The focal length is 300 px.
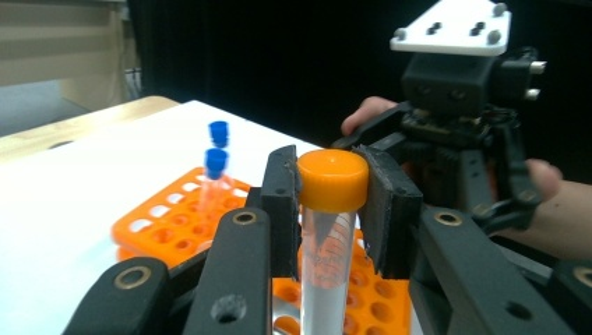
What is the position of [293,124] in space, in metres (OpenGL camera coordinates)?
(-0.009, 0.177, -1.257)

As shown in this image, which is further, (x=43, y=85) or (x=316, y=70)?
(x=43, y=85)

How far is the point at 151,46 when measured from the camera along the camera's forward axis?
1328 millimetres

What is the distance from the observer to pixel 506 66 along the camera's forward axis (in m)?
0.145

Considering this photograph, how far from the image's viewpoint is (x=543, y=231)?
9.69 inches

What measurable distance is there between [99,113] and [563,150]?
112.7 centimetres

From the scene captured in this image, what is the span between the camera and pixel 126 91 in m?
1.704

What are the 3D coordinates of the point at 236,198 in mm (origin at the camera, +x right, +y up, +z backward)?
(-59, -31, -303)

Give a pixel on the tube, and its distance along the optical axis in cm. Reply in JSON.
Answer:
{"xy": [328, 236], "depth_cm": 9.1}

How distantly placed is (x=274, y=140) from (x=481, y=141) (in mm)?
395

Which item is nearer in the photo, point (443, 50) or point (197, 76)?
point (443, 50)

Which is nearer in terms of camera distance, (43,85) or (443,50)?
(443,50)

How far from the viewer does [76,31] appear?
4.763 feet

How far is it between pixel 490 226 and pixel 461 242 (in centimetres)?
9.6

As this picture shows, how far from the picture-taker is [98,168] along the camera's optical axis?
37.9cm

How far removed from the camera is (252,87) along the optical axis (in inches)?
51.35

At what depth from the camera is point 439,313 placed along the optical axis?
0.216 feet

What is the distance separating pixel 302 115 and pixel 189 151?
2.680ft
